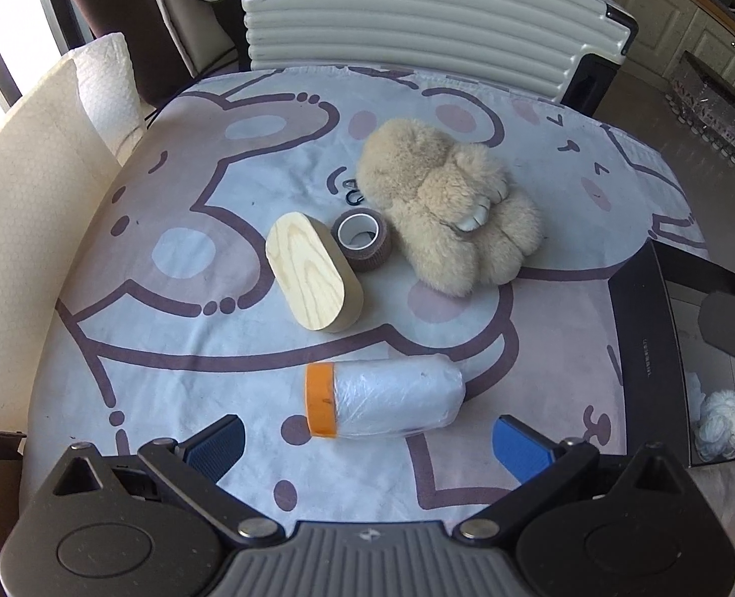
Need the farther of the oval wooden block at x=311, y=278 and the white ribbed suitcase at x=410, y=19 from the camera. the white ribbed suitcase
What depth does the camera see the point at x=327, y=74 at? about 39.8 centimeters
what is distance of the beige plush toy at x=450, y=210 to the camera about 23.7 centimeters
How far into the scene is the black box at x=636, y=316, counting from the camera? about 24.2 centimeters
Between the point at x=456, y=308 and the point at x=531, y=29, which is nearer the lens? the point at x=456, y=308
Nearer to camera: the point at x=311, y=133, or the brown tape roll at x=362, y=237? the brown tape roll at x=362, y=237
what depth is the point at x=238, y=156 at about 33.7 centimeters
